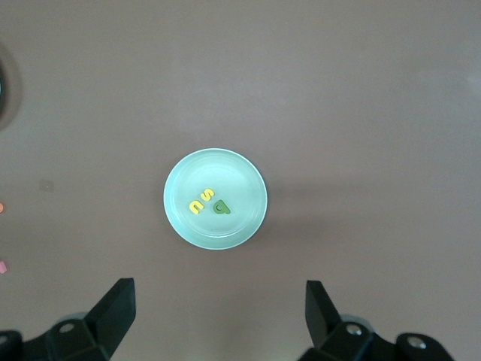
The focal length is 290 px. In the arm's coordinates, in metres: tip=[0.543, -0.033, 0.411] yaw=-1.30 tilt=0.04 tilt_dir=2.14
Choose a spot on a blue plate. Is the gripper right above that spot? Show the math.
Blue plate: at (214, 191)
Going straight down, the gripper lands at: (242, 185)
Gap right in the image ≈ -0.054 m
Gap up in the image ≈ -0.011 m
Image right, in the arm's axes = (cos(yaw), sin(yaw)) = (cos(-1.30), sin(-1.30)) = (0.267, -0.964)
Image up, in the arm's axes = (-sin(yaw), cos(yaw)) = (0.964, 0.267)
Move = gap right × image right + gap up × image up = -0.054 × (0.267, -0.964) + (-0.011) × (0.964, 0.267) = (-0.025, 0.049) m
New position = tip + move = (0.543, -0.033) + (-0.025, 0.049) = (0.518, 0.016) m
Length of the move = √((-0.025)² + 0.049²) = 0.055 m
Lined up (within 0.02 m)? 0.055 ≥ 0.02, so no
